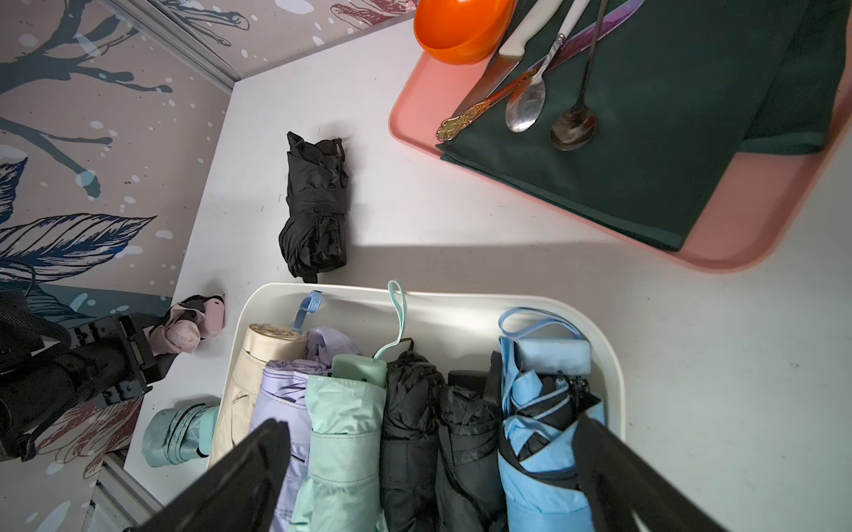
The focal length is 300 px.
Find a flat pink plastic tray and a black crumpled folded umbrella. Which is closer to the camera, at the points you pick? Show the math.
Flat pink plastic tray: pixel (737, 258), depth ≈ 21.5 cm
Black crumpled folded umbrella: pixel (315, 216), depth ≈ 35.5 cm
Comparison: 21.5 < 35.5
Answer: flat pink plastic tray
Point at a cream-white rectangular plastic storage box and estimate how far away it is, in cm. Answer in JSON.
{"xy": [461, 299], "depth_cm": 23.5}
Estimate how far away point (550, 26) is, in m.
0.32
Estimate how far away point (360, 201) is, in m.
0.40
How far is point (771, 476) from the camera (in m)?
0.19
